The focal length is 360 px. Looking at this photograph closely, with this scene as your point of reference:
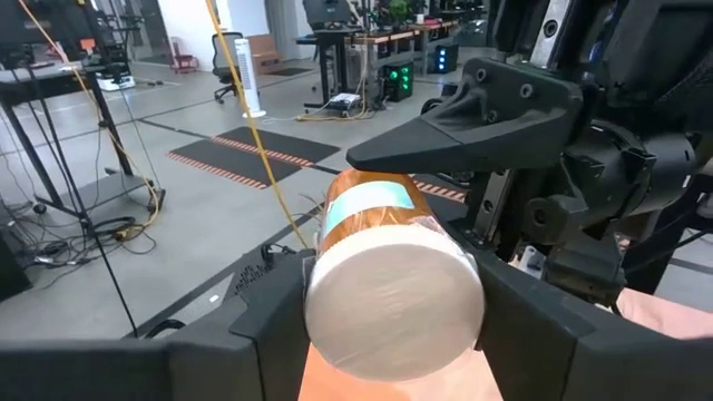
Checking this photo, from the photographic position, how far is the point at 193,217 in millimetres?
2519

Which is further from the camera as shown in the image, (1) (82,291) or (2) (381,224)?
(1) (82,291)

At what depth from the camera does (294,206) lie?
2.57 meters

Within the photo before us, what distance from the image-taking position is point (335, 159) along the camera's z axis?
3245mm

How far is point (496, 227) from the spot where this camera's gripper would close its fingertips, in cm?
8.9

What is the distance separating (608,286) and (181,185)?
122.20 inches

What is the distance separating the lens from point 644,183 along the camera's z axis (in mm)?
173

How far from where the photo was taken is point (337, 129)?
156.29 inches

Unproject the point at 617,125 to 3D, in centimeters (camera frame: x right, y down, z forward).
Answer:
(13.5, -4.1, 18.6)

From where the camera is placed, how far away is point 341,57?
4.28 metres

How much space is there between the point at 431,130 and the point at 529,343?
0.09 metres

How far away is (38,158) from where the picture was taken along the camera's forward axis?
244.9cm

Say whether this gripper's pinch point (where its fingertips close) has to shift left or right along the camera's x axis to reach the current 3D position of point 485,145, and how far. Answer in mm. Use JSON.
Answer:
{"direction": "right", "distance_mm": 34}

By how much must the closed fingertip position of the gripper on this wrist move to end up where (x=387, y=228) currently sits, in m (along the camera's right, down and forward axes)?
(-0.003, -0.013, -0.022)

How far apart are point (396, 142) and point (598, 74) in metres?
0.07

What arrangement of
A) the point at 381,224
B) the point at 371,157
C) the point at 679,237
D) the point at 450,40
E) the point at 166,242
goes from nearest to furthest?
1. the point at 381,224
2. the point at 371,157
3. the point at 679,237
4. the point at 166,242
5. the point at 450,40

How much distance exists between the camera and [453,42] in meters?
5.43

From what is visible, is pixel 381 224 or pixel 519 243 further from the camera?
pixel 519 243

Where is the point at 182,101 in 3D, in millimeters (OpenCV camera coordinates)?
(-2608, -1504, 5284)

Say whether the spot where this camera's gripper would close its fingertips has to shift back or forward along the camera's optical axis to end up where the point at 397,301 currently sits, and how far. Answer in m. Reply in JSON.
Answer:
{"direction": "back", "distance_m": 0.023}

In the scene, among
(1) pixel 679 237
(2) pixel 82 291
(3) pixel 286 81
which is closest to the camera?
(1) pixel 679 237

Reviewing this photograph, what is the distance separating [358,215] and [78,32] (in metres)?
3.00

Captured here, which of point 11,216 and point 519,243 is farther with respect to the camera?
point 11,216

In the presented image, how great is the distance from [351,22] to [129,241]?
3.27m

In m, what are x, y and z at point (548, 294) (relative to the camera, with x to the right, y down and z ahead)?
(0.039, 0.019, 0.074)

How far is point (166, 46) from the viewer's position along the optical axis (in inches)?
234.33
